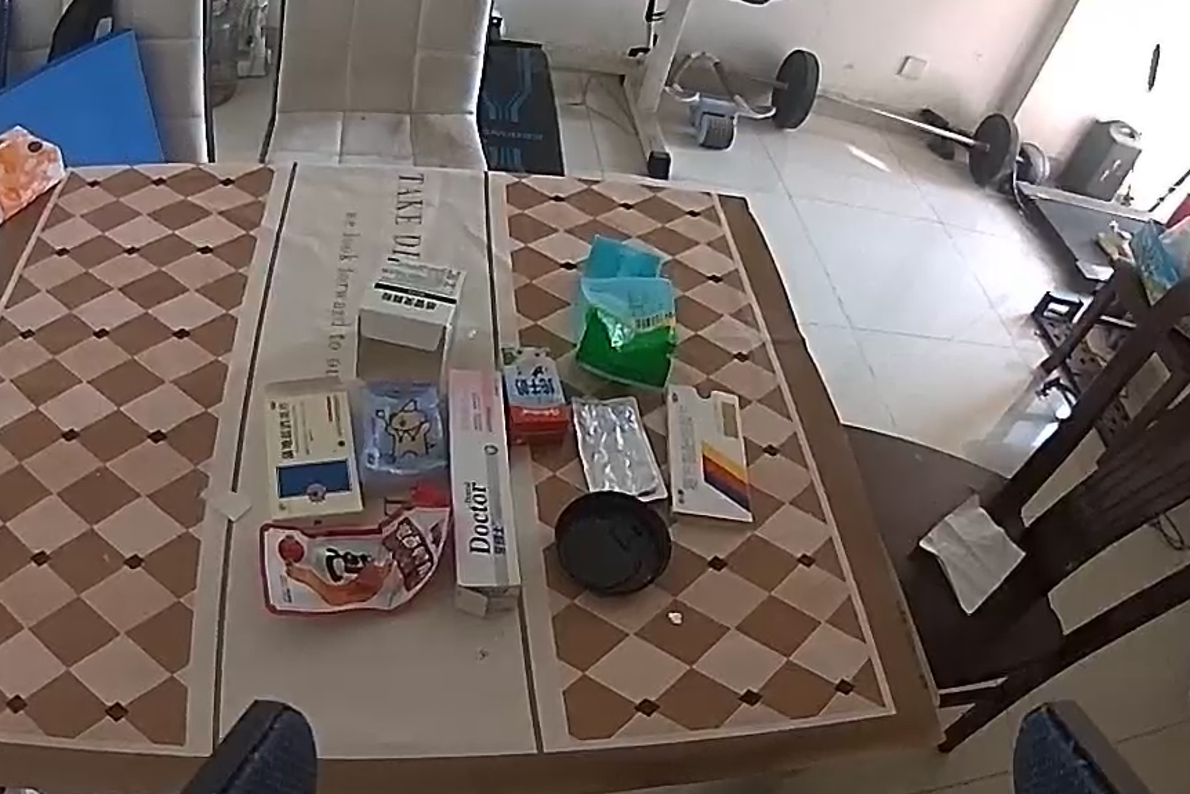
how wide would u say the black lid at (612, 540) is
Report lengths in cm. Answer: 9.1 cm
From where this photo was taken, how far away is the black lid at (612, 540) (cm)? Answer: 66.8 cm
